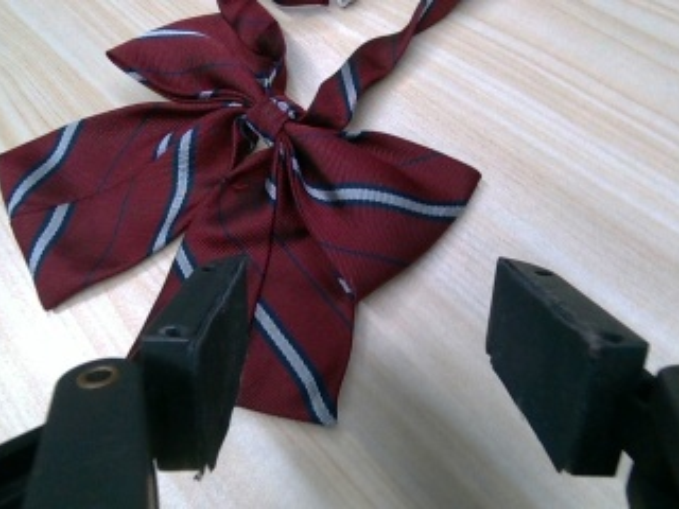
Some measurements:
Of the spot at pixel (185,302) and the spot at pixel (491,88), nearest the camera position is the spot at pixel (185,302).
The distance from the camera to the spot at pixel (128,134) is 159mm.
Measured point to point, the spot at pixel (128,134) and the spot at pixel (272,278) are 76mm apart.
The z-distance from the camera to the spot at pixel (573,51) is 166mm.
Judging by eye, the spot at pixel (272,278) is 140mm from the camera.
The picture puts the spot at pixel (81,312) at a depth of 146mm.
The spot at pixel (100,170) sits 156mm from the camera.
